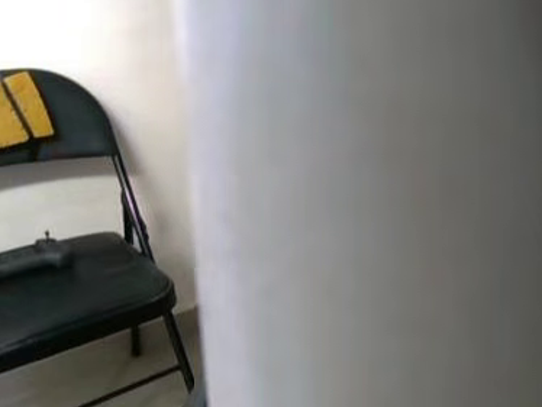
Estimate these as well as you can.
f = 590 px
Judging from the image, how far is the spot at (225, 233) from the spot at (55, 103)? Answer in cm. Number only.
116.0
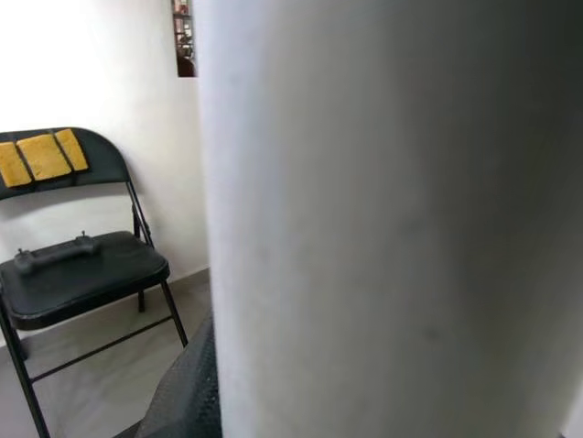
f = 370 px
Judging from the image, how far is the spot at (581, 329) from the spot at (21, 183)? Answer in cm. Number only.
118.9
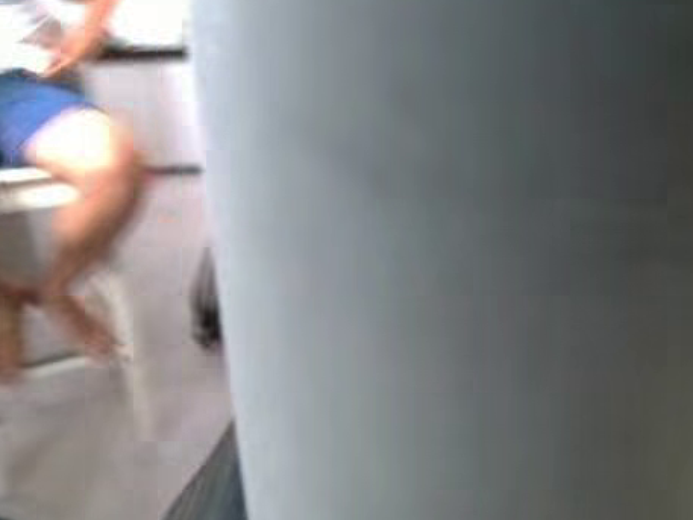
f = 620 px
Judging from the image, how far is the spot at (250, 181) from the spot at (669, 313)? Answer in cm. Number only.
2.9
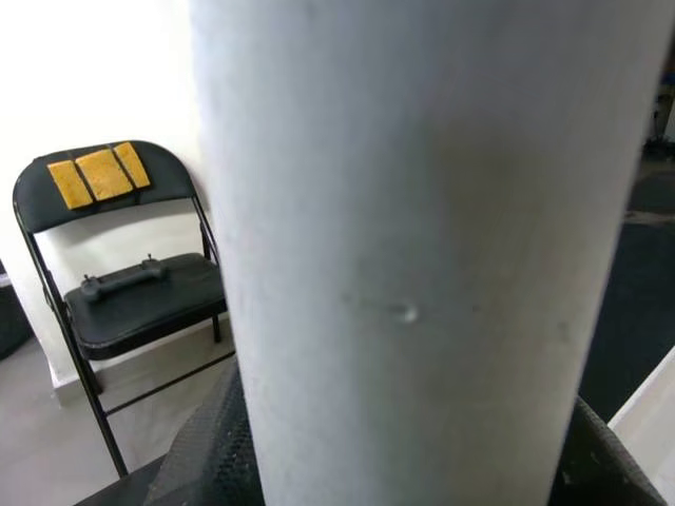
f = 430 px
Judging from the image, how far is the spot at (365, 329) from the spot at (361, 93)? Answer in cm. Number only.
2.7
